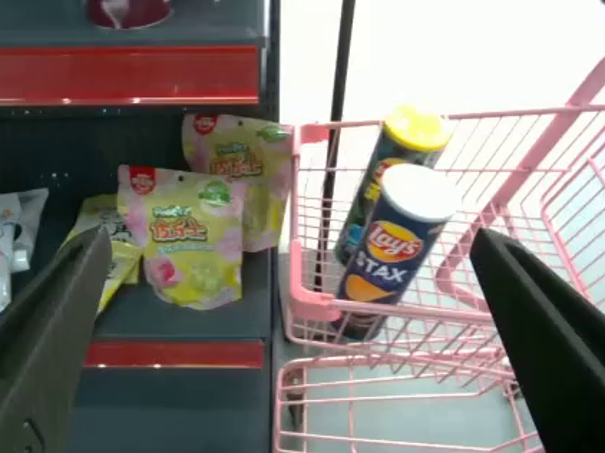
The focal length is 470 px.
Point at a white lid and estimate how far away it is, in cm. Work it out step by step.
Location: (419, 191)
Edges: (382, 180), (459, 206)
Span in pixels = √((459 - 382)² + (206 - 180)²) = 81 px
Actual span ≈ 6.8 cm
Depth = focal length × actual span / span in pixels = 470 × 6.8 / 81 = 39.5 cm
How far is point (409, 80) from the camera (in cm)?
230.3
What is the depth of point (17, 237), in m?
0.75
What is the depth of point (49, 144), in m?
0.77
